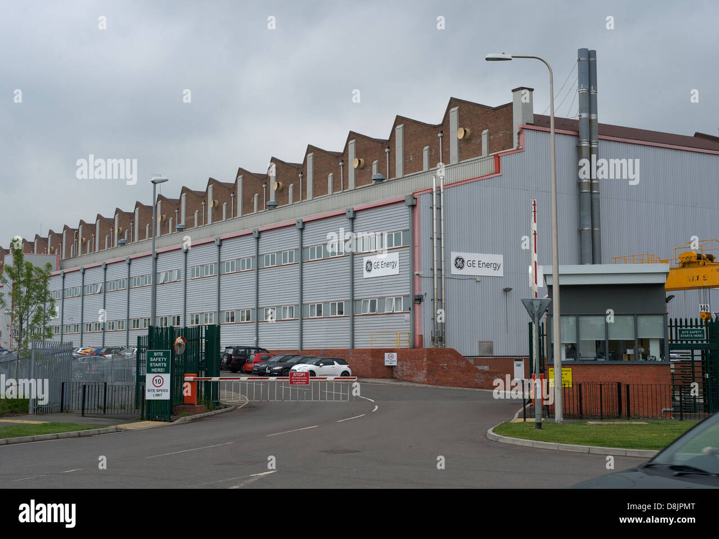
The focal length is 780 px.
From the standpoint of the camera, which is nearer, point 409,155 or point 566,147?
point 566,147

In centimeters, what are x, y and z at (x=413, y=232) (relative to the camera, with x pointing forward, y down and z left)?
(4504, -213, -312)

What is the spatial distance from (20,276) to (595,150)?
115 feet

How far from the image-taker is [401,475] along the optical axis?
11.6 meters

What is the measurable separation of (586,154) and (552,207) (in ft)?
96.5

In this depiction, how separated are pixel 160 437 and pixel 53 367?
29.3ft

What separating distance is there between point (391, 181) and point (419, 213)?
9273 millimetres

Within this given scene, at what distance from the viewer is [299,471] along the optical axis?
1200cm

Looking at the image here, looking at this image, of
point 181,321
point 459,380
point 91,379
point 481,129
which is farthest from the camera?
point 181,321

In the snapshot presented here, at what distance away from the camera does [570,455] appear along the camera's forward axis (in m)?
14.3

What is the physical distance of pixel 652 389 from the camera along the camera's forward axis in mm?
22262

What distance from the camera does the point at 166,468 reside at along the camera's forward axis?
12.5m

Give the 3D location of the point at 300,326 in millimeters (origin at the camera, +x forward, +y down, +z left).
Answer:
(52581, 3856, 3990)

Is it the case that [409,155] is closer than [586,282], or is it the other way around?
[586,282]

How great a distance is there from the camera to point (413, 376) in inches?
1708

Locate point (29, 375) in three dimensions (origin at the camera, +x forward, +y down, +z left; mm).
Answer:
(25293, 3431, 10722)

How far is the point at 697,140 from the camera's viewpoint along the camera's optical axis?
58.2 metres

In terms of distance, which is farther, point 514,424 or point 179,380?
point 179,380

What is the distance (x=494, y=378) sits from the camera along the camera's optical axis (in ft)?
144

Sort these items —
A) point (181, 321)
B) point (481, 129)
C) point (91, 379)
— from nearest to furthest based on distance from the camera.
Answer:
point (91, 379)
point (481, 129)
point (181, 321)

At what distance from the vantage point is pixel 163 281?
224 ft

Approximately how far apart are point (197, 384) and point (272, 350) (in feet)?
99.2
